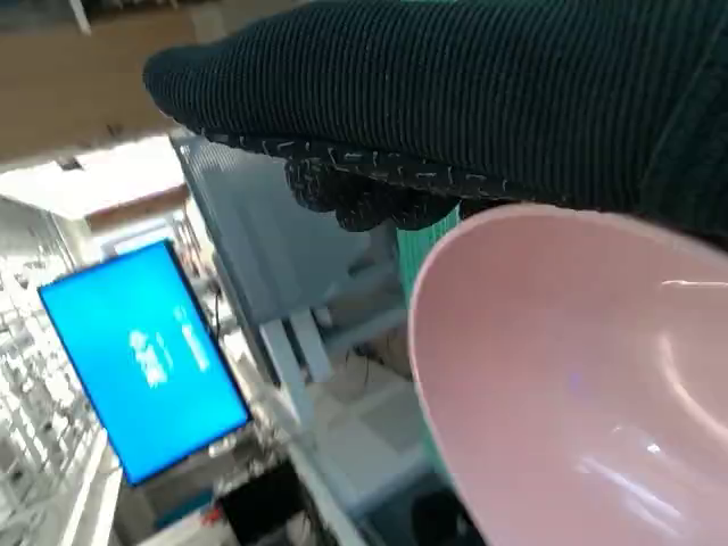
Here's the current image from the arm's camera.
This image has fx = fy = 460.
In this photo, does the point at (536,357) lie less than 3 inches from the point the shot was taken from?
No
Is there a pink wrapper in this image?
No
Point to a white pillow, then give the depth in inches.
White pillow not visible
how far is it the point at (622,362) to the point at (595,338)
About 0.5 inches
